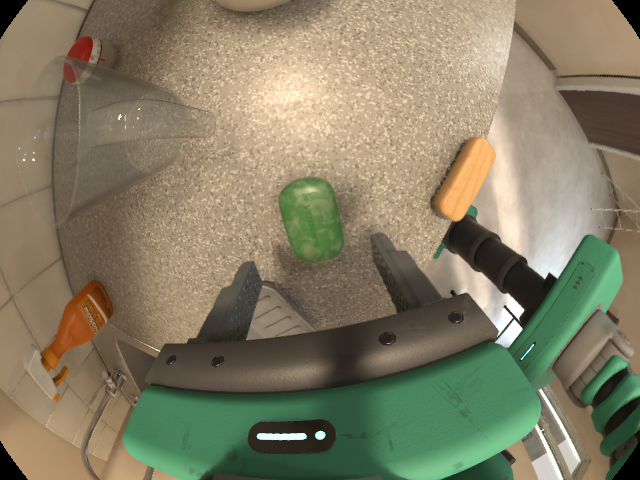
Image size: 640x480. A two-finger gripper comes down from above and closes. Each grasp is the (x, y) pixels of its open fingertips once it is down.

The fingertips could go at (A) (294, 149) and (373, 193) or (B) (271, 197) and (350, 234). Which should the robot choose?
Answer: B

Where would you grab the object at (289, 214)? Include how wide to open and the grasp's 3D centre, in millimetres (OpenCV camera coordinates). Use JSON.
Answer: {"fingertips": [[275, 226], [348, 208]], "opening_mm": 77, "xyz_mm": [-8, -23, 230]}

